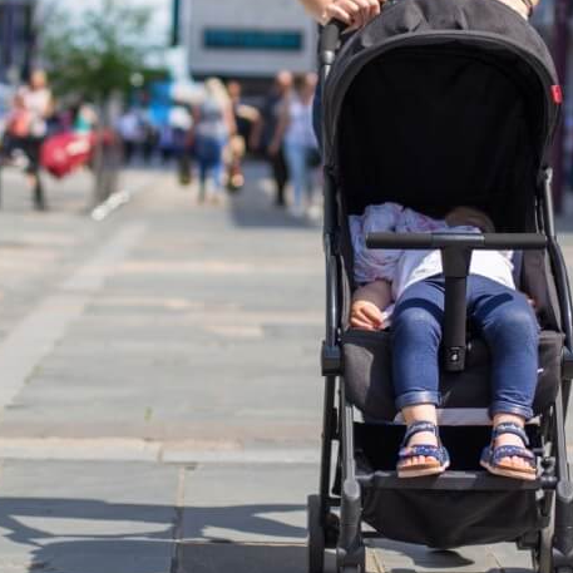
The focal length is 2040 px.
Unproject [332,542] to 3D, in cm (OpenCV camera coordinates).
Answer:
(12, 65, 523)

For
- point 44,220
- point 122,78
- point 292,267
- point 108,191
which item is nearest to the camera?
point 292,267

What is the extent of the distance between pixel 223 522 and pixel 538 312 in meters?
1.35

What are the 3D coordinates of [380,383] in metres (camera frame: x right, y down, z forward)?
(0.22, 0.23, 4.86)

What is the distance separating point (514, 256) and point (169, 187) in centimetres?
3443

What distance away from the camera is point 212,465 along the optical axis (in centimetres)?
698

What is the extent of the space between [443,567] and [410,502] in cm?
67

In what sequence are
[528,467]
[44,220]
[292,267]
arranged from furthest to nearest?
[44,220] → [292,267] → [528,467]

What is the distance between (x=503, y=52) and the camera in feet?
16.7

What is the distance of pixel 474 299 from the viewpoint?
4.95 m

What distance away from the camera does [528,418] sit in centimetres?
481

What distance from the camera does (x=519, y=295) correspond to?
4972mm

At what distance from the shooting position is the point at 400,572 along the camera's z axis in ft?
17.5

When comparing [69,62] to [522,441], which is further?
[69,62]

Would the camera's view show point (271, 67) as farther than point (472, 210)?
Yes

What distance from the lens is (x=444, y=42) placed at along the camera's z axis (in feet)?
16.3

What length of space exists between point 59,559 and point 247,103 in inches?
2812

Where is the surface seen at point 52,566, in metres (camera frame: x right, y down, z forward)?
(-0.62, 0.73, 5.35)

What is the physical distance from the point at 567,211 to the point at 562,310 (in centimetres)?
2474

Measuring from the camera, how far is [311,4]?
18.2 feet

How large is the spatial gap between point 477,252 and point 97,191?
21574mm

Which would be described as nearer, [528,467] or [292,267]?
[528,467]

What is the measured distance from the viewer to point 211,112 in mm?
29165
